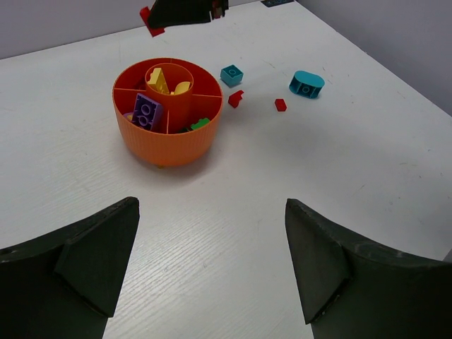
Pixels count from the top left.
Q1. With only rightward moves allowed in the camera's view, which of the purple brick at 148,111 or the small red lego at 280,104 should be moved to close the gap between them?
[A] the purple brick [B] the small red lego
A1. [A]

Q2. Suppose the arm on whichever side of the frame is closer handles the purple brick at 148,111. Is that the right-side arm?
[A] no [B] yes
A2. [A]

